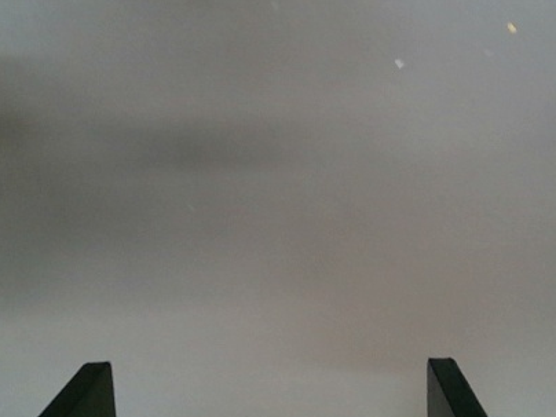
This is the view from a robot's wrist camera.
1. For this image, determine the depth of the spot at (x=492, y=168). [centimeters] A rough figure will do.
40 centimeters
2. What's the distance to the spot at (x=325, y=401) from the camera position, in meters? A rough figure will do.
0.54 meters
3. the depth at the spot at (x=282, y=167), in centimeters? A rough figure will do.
42 centimeters
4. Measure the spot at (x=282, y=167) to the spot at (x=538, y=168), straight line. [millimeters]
198 millimeters
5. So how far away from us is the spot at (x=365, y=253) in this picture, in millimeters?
451 millimeters
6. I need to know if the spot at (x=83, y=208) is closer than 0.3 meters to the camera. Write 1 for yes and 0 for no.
0
